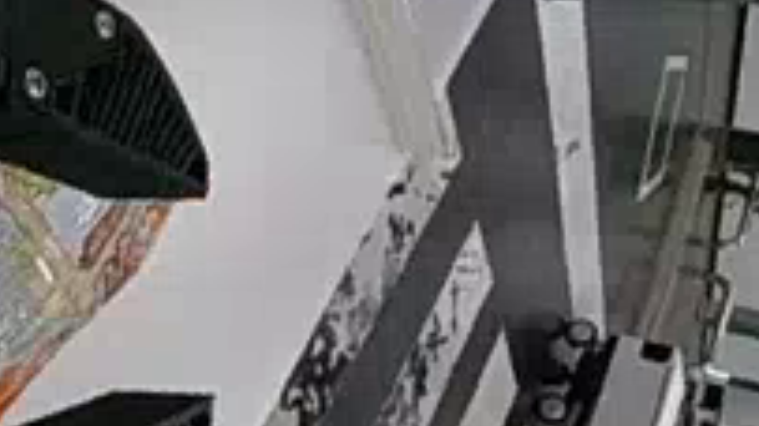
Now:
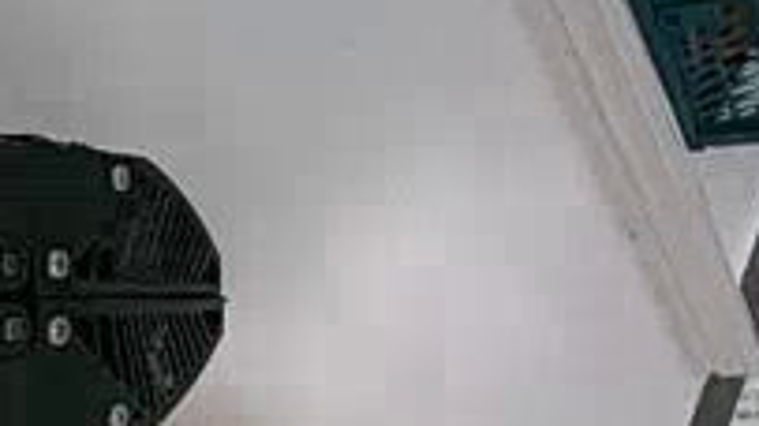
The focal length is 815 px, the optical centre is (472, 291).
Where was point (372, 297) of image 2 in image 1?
[183, 26]
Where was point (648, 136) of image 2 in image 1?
out of view
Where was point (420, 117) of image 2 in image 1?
out of view
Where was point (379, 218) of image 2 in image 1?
out of view
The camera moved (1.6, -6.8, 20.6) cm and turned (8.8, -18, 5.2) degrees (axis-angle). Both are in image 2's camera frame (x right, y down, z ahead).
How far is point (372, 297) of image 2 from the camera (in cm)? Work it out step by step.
Match in image 1: (183, 26)
Lens distortion: small
Corrected for the turn = (183, 26) rotated by (-8.8, 18, -5.2) degrees = (440, 184)
Parallax in y = 184 − 297 = -113 px
Pixels from centre = 184 − 291 = -107 px
Depth = (focal length × move down − pixels from centre × move ahead) ÷ parallax = (815 × (-6.8) − (-107) × 20.6) ÷ (-113) = (-5542 − (-2204.2)) ÷ (-113) = -3337.8 ÷ (-113) = 29.5 cm
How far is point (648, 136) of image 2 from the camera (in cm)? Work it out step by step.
Match in image 1: out of view, so can't triangulate
Depth by eye ≈ 40.4 cm
